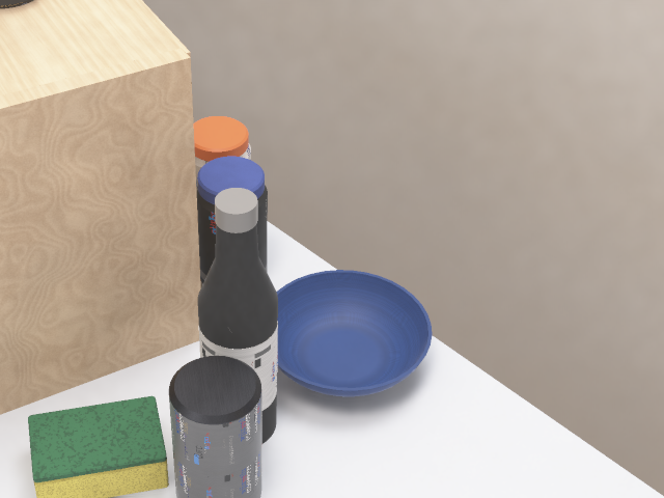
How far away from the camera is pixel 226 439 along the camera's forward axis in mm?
840

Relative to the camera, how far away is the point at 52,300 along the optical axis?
937 mm

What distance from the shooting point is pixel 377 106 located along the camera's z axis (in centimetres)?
151.6

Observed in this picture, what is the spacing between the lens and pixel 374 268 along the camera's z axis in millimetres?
1676

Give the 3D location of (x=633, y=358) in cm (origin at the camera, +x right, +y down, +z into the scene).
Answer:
(34.5, 12.5, 138.6)

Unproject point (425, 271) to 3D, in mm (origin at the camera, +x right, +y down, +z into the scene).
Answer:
(124, 30, 1594)

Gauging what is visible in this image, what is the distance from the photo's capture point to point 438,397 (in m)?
1.01

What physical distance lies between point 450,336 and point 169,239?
727mm

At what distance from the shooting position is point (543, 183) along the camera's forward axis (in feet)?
4.48

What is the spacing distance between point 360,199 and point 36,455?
2.640 ft

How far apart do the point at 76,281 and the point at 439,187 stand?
0.66 metres

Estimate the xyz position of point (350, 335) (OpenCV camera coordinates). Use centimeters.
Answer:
(1.6, 7.7, 106.1)

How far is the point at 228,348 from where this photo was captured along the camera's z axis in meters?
0.89

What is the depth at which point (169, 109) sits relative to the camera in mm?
887

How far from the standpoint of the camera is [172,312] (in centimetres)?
101.6

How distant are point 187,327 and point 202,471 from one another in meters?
0.20
